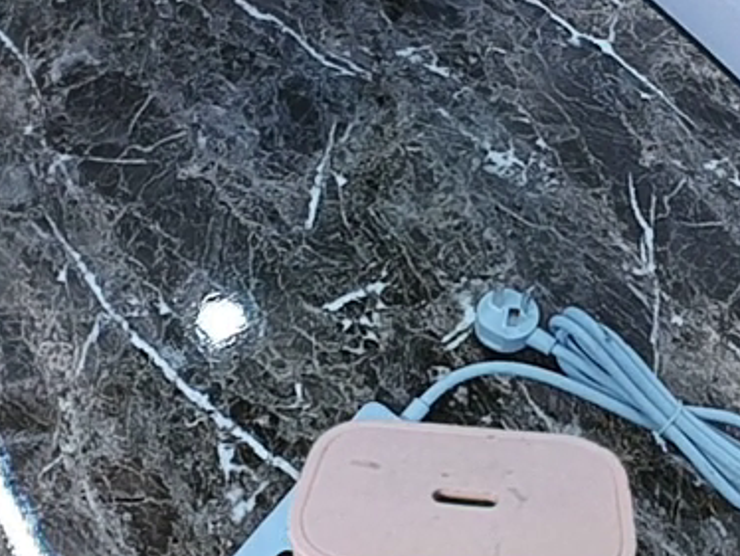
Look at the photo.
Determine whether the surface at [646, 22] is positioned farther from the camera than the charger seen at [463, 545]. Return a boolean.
True
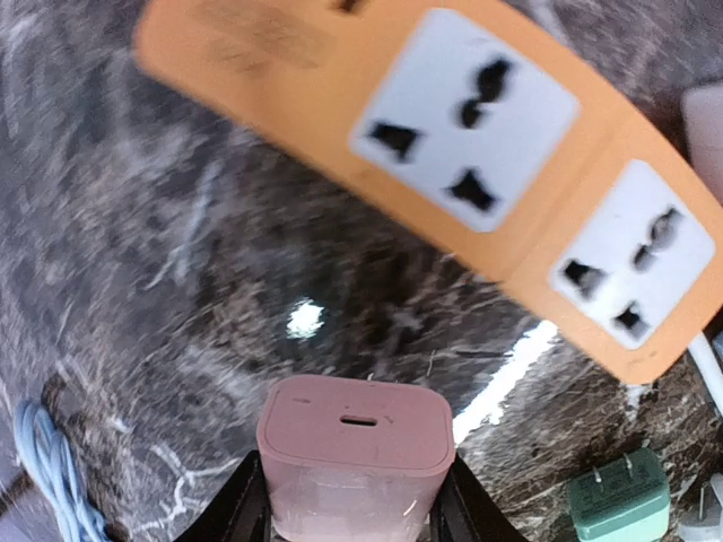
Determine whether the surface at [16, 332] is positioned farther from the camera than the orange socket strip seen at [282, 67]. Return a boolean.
True
